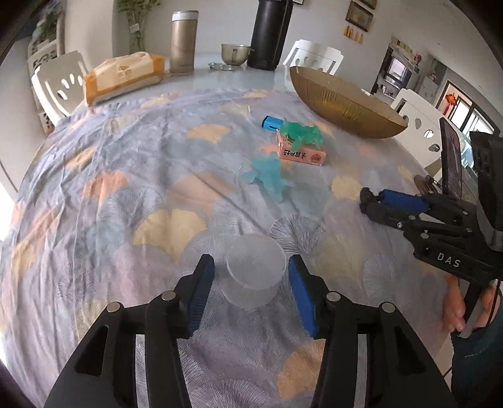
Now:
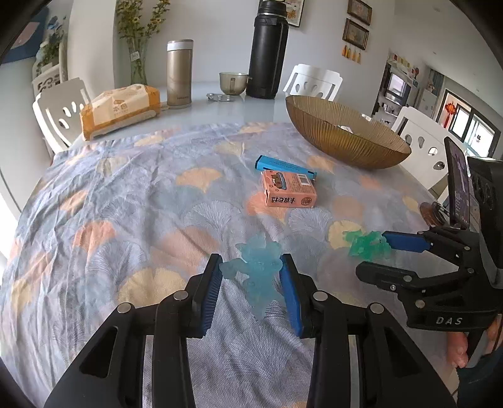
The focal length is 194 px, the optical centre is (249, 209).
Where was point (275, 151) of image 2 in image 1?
[279, 114]
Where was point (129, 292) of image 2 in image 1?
[145, 233]
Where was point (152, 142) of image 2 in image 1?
[158, 103]
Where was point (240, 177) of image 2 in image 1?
[248, 133]
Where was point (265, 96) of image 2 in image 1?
[266, 67]
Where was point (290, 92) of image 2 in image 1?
[290, 65]
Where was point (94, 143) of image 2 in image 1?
[98, 107]
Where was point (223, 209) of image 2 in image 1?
[234, 158]
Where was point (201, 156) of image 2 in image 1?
[209, 115]
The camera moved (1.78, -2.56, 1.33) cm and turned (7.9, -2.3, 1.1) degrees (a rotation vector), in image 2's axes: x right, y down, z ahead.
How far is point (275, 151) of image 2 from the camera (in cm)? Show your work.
Match in image 1: (279, 114)
Lens distortion: too large to triangulate
Depth by eye ~ 29.6 cm
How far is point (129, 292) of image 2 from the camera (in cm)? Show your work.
Match in image 1: (145, 233)
Lens distortion: too large to triangulate
Depth by eye ~ 11.6 cm
